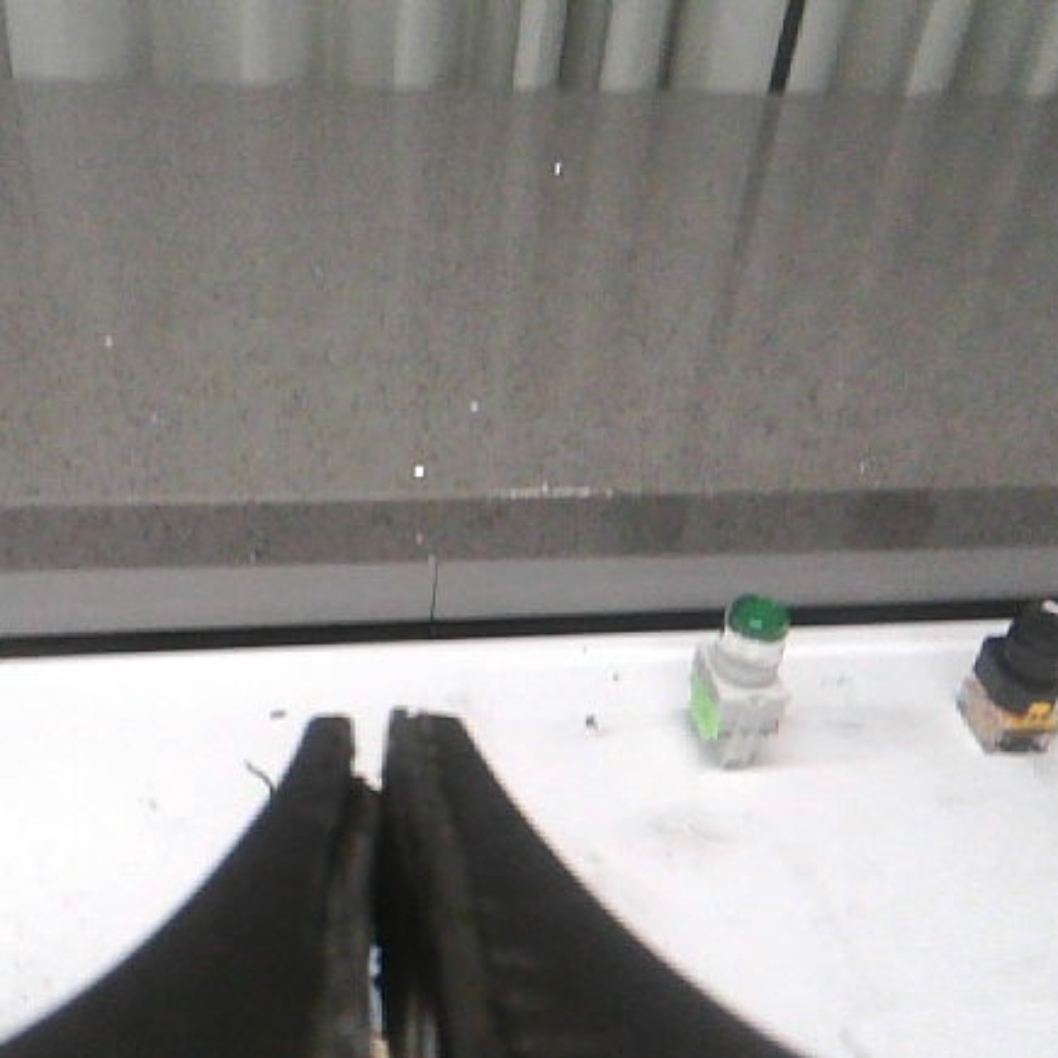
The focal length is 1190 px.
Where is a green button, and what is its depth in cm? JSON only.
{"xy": [760, 618], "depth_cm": 49.5}
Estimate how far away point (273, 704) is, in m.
0.556
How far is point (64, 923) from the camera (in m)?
0.460
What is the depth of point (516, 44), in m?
1.047
